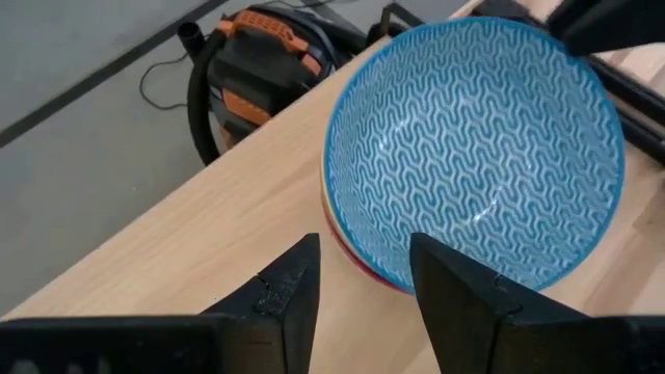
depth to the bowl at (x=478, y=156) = 16.4 cm.
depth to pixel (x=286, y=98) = 81.0 cm.
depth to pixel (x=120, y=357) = 3.6 cm.
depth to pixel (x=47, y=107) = 141.4 cm.
